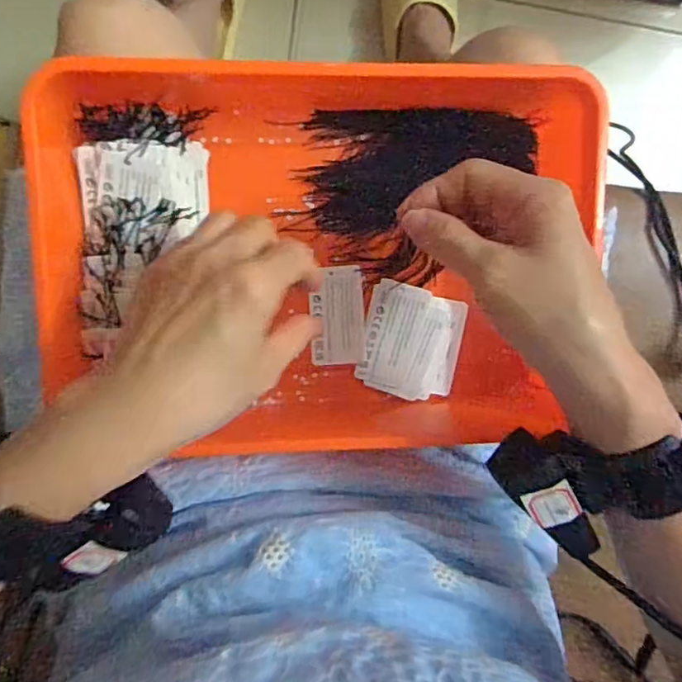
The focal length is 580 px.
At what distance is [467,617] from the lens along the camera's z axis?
1.185 ft

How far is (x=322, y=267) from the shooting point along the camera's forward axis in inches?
15.08

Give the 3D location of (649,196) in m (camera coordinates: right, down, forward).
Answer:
(0.268, -0.126, 0.501)

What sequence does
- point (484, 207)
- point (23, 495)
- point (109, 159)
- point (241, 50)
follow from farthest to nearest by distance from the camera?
point (241, 50), point (109, 159), point (484, 207), point (23, 495)

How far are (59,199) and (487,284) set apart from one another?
0.23 m

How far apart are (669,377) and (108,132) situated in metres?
0.47

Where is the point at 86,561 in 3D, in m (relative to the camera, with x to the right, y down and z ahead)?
(-0.124, 0.108, 0.287)

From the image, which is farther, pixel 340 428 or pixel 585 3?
pixel 585 3

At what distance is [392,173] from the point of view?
37.2 cm

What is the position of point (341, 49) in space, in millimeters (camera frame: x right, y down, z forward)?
(0, -406, 791)

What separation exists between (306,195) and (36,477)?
8.94 inches

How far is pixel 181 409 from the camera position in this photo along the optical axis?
251 mm

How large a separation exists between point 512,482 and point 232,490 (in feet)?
0.58

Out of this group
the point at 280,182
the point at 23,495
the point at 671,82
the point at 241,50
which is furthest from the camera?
the point at 671,82

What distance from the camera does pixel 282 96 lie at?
0.36m

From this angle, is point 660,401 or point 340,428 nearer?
point 660,401

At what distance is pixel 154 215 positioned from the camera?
341mm

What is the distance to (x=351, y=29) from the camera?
0.80 metres

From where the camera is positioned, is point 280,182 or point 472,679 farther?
point 280,182

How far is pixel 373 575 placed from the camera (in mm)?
338

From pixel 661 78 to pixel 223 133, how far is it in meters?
1.07

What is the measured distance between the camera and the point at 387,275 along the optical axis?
15.17 inches

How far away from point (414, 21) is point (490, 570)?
2.260 ft
